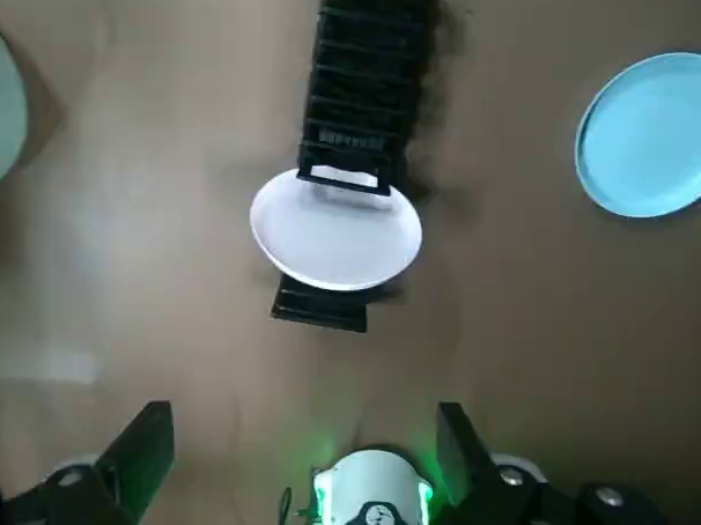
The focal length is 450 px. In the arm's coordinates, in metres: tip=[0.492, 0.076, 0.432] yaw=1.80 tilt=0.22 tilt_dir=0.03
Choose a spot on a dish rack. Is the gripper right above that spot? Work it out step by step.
Dish rack: pixel (375, 15)
Going straight down, the gripper lands at: (340, 186)
Error right in the picture ≈ 0.039 m
Error up in the picture ≈ 0.184 m
Picture right, in the arm's axes = (cos(yaw), sin(yaw)) = (cos(1.80), sin(1.80)) = (-0.227, 0.974)
Picture up, in the arm's axes = (-sin(yaw), cos(yaw)) = (-0.974, -0.227)
Move = error right * picture right + error up * picture up = 0.039 * (-0.227, 0.974) + 0.184 * (-0.974, -0.227) = (-0.188, -0.004) m
Target = tip + move = (0.492, 0.076) + (-0.188, -0.004) = (0.304, 0.072) m
Distance to move = sqrt((-0.188)^2 + (-0.004)^2) = 0.188 m
Lined up (within 0.02 m)? 0.188 >= 0.02, so no
